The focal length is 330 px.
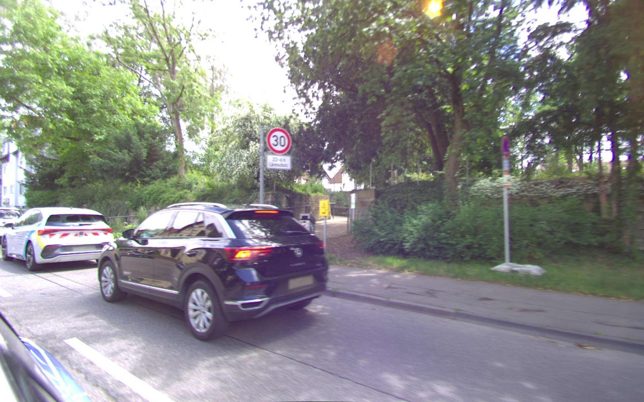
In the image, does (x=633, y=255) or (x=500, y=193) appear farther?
(x=500, y=193)

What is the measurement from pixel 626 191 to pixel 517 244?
2730 mm

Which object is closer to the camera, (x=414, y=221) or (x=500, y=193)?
(x=414, y=221)

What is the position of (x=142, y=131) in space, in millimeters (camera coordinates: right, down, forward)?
(-11087, -4204, 21277)

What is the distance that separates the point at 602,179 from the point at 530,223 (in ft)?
6.63

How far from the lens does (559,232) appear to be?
768cm

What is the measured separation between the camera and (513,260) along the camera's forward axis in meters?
6.46

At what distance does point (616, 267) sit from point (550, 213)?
1.67 meters

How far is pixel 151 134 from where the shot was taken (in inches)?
827

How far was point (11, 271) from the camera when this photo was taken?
791 centimetres

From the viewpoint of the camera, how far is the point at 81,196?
78.3ft

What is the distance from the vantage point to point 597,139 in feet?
22.8

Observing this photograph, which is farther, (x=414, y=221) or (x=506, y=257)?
(x=414, y=221)

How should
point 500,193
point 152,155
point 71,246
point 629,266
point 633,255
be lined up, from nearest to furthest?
point 629,266 < point 633,255 < point 71,246 < point 500,193 < point 152,155

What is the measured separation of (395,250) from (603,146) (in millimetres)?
5186

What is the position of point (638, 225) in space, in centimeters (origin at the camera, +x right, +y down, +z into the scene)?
(687, 54, 715)

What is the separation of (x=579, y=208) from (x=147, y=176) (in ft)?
69.5

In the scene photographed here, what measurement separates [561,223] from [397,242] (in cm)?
373

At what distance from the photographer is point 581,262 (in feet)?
23.1

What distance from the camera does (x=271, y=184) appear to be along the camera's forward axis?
15012 millimetres

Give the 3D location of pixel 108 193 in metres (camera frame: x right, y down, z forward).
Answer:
(-13.98, -0.44, 22.43)

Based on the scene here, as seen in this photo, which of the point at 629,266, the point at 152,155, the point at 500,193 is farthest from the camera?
the point at 152,155

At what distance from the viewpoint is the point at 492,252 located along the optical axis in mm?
7209
